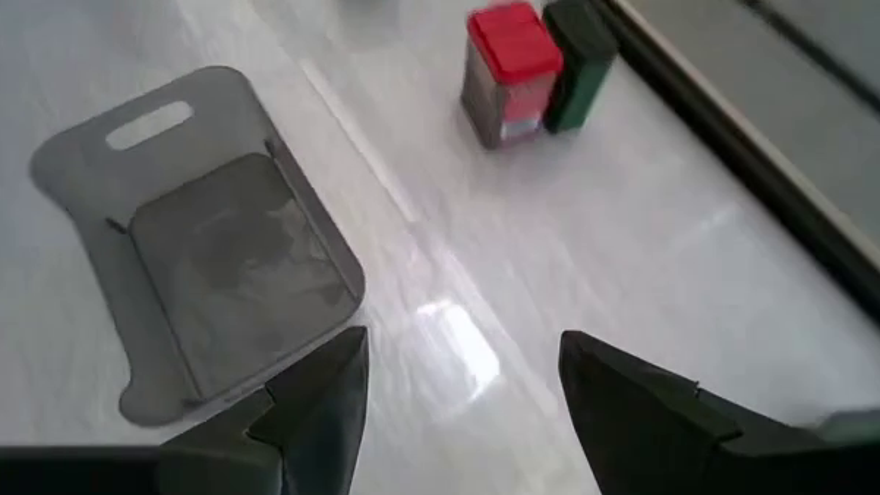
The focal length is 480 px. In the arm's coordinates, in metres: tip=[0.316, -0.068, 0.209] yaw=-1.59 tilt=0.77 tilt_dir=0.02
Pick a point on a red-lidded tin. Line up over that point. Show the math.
Red-lidded tin: at (513, 53)
Where the gripper would land: (445, 428)
Error right in the image ≈ 0.046 m
Error up in the image ≈ 0.227 m
Image right, in the arm's axes = (cos(yaw), sin(yaw)) = (cos(-1.59), sin(-1.59)) = (-0.019, -1.000)
Image up, in the arm's axes = (-sin(yaw), cos(yaw)) = (1.000, -0.019)
Move = error right × image right + error up × image up = 0.046 × (-0.019, -1.000) + 0.227 × (1.000, -0.019) = (0.226, -0.050) m
Target = tip + move = (0.316, -0.068) + (0.226, -0.050) = (0.542, -0.118) m
Length of the move = √(0.226² + (-0.050)²) = 0.231 m
Lined up to begin with (within 0.02 m)? 0.231 ≥ 0.02, so no
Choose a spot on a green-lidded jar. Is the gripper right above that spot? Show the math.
Green-lidded jar: at (584, 38)
Where the gripper would land: (445, 428)
Error right in the image ≈ 0.093 m
Error up in the image ≈ 0.237 m
Image right, in the arm's axes = (cos(yaw), sin(yaw)) = (cos(-1.59), sin(-1.59)) = (-0.019, -1.000)
Image up, in the arm's axes = (-sin(yaw), cos(yaw)) = (1.000, -0.019)
Move = error right × image right + error up × image up = 0.093 × (-0.019, -1.000) + 0.237 × (1.000, -0.019) = (0.235, -0.098) m
Target = tip + move = (0.316, -0.068) + (0.235, -0.098) = (0.551, -0.166) m
Length of the move = √(0.235² + (-0.098)²) = 0.255 m
Lined up (within 0.02 m)? 0.255 ≥ 0.02, so no
